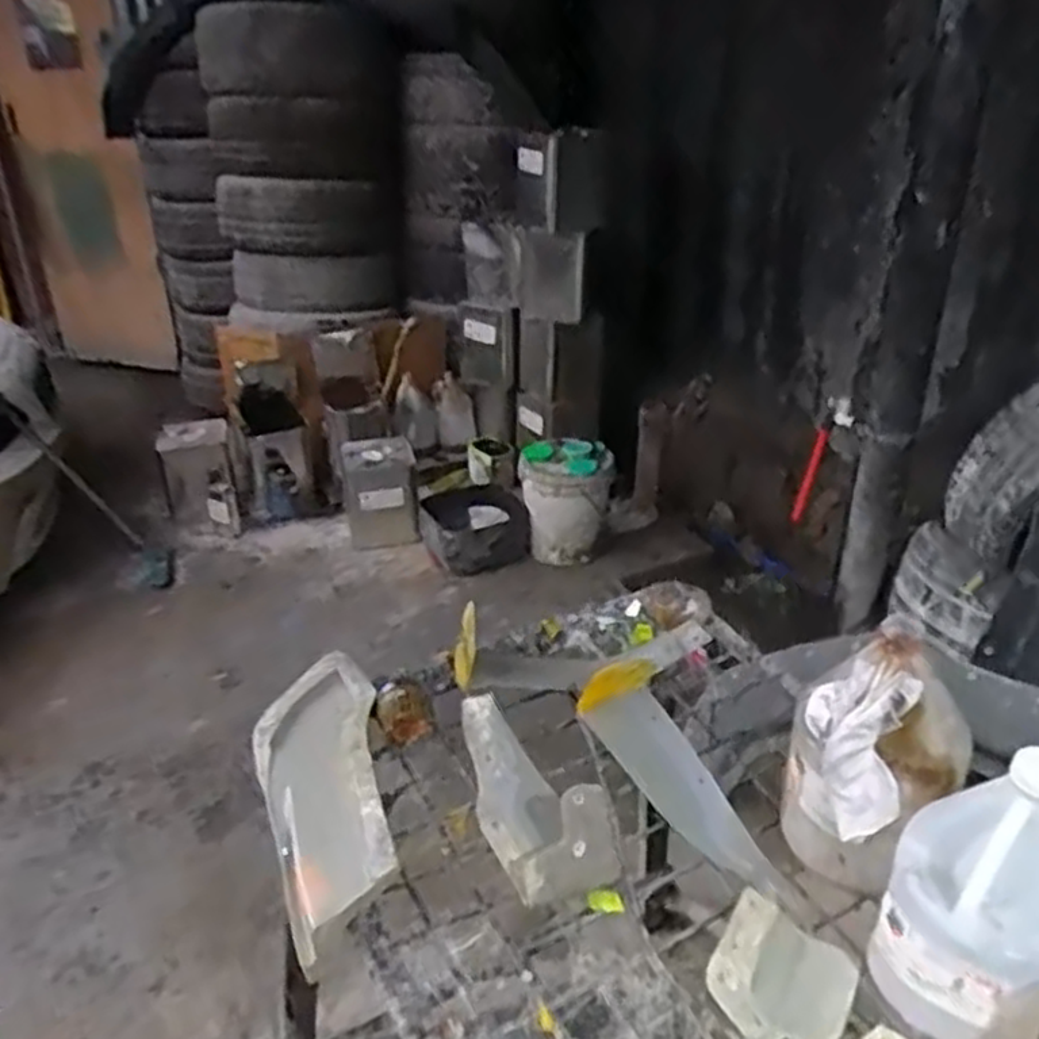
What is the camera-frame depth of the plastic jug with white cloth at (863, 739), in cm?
86.2
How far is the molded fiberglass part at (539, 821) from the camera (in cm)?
99.0
